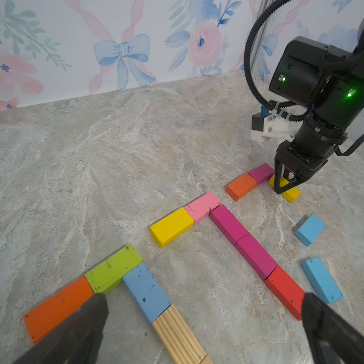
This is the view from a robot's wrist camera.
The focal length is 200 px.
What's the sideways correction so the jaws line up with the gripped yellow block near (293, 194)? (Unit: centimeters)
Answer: 17.1 right
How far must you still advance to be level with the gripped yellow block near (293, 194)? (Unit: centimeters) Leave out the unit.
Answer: 28.4
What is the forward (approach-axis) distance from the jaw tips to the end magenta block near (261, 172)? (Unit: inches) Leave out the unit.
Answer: 12.6
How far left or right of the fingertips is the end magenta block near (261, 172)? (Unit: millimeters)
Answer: 116 right
